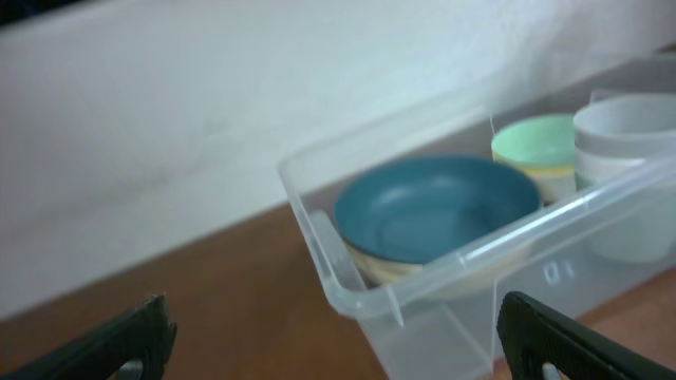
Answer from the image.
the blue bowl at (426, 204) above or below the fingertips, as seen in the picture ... above
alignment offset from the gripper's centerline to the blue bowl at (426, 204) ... 11 cm to the right, then 13 cm down
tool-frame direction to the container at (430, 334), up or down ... down
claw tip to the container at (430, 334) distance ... 24 cm
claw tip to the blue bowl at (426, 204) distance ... 34 cm
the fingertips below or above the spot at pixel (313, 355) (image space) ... above
